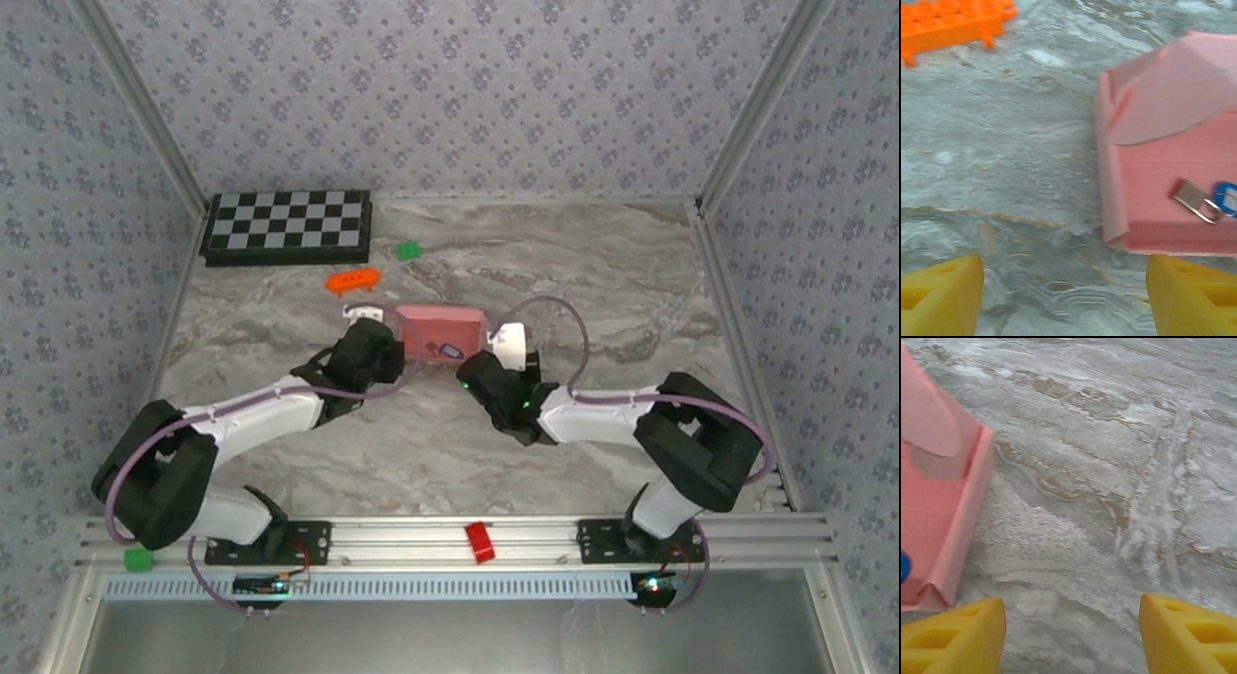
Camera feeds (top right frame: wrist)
Prompt: remaining fingertip advance to the box at [1162, 175] (centimetres)? Round it. Use a full sentence.
Response: Projected onto the approach axis, the distance from the fingertips to the box at [1162, 175] comes to 10 centimetres.

Prompt: Are the gripper and the box at [1162, 175] aligned to within 4 centimetres? Answer yes or no.
Response: No.

